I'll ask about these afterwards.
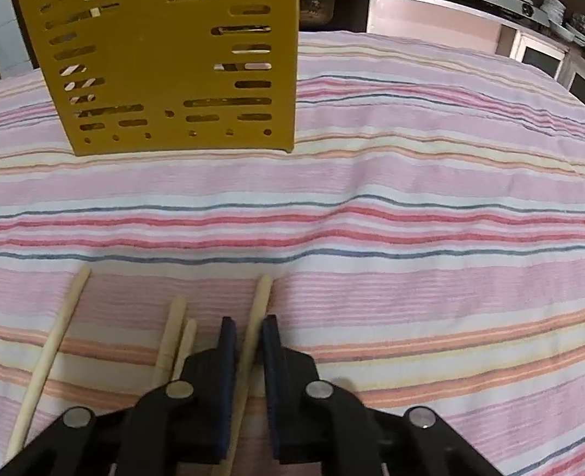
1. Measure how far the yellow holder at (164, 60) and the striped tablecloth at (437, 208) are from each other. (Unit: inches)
roughly 6.5 in
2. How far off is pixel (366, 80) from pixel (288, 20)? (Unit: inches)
roughly 5.3 in
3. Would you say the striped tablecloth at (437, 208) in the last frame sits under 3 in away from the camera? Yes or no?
no
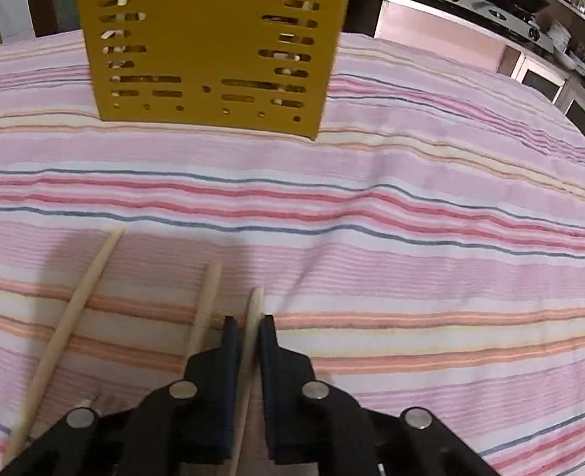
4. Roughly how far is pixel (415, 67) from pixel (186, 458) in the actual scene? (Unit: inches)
roughly 14.6 in
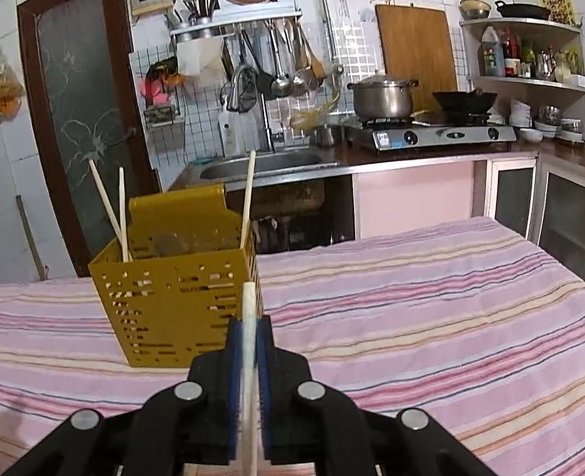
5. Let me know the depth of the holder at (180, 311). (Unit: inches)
roughly 11.4 in
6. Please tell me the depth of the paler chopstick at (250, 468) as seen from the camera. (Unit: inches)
roughly 3.8 in
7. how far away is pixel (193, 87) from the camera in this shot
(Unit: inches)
roughly 55.0 in
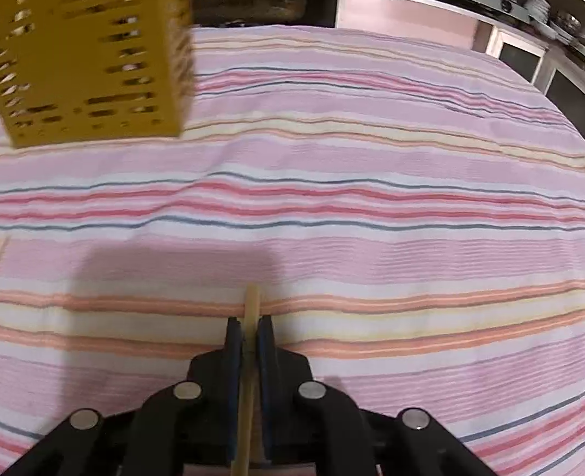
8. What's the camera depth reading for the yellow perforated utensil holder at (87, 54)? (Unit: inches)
roughly 6.0 in
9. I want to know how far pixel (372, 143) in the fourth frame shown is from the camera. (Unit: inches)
roughly 8.3 in
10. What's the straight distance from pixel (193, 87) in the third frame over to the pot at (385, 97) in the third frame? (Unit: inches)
roughly 33.7 in
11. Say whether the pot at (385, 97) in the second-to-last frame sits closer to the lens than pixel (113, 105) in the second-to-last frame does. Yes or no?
yes
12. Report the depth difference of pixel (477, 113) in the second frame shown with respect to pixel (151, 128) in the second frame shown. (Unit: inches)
roughly 3.4 in
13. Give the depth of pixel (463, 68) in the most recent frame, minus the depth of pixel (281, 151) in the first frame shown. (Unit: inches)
5.1 in
